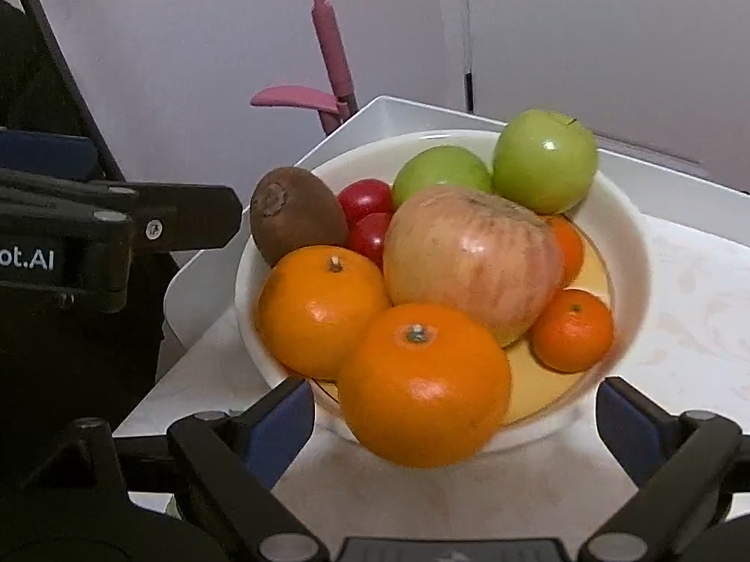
Suppose the orange at (424, 387) and the kiwi were aligned directly in front of the lens, one behind the other. Which would be hidden, the orange at (424, 387) or the kiwi?
the kiwi
If this photo were flipped left-to-right, would the kiwi appear to the right or left of the green apple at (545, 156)?
right
Suppose another picture is butted against this photo's right edge. Is the green apple nearer that shared border than the opposite edge?
yes
If the photo were cut along a vertical line running between the orange at (424, 387) and the kiwi, which piece would hold the kiwi, the left or right one?
left
